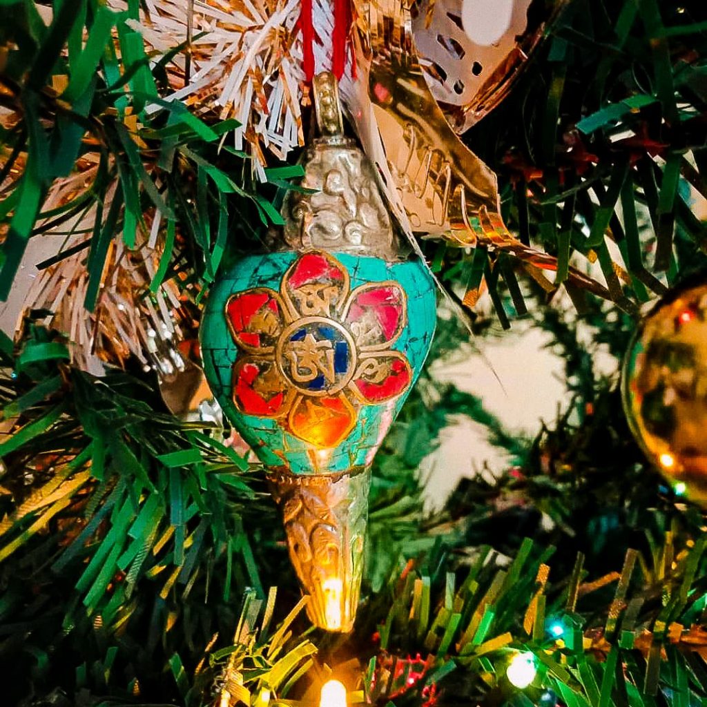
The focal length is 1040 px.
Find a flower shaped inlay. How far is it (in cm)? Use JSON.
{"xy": [317, 349], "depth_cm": 16.3}
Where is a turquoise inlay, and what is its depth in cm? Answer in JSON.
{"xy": [367, 415], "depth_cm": 17.0}
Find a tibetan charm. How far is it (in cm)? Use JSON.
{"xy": [324, 357], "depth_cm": 16.3}
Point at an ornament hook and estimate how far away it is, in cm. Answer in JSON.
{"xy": [327, 105], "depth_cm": 16.9}
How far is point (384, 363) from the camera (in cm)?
16.7
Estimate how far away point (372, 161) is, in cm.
16.7
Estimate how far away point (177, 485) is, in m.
0.183
